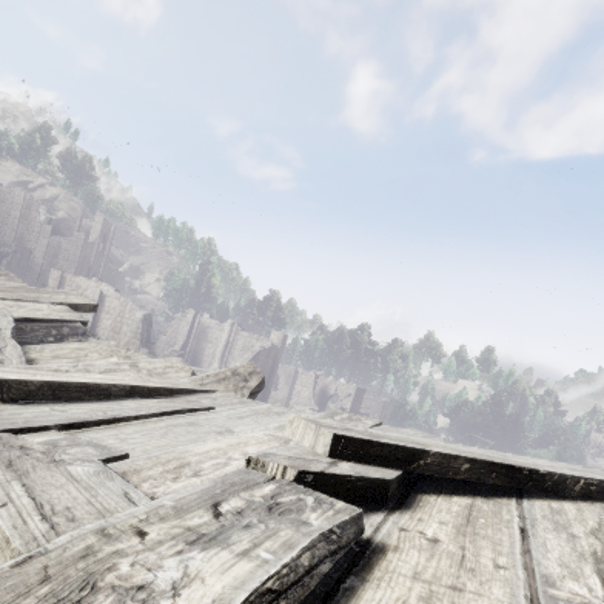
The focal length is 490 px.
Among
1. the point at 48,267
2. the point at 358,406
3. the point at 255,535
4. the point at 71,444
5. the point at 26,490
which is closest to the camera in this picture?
the point at 255,535

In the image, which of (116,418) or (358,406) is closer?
(116,418)

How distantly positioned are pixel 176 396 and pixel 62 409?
1.68 meters

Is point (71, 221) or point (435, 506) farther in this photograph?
point (71, 221)

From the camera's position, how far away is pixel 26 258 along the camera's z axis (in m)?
61.7

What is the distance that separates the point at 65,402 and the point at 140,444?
97cm

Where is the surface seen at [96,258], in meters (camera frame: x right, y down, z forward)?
(-31.17, -6.48, 72.00)

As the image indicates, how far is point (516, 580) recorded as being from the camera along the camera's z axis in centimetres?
191

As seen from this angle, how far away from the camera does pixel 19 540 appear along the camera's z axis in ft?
3.82

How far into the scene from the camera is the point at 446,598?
1.62 meters

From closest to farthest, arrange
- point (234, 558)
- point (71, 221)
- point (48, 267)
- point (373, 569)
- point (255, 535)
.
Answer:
point (234, 558) < point (255, 535) < point (373, 569) < point (48, 267) < point (71, 221)

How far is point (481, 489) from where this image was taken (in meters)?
3.27

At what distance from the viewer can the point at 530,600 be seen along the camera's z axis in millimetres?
1755

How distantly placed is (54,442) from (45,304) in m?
4.80

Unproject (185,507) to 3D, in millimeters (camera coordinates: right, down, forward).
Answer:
(-383, 681, 1516)

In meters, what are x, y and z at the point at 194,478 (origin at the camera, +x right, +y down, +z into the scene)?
(-0.50, 0.83, 2.18)

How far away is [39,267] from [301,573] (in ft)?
245

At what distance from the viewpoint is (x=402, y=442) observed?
293 cm

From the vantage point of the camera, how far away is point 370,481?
94.1 inches

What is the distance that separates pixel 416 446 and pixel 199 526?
184 cm

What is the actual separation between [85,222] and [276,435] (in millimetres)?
81985

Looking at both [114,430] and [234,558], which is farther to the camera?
[114,430]

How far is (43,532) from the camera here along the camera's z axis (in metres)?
1.24
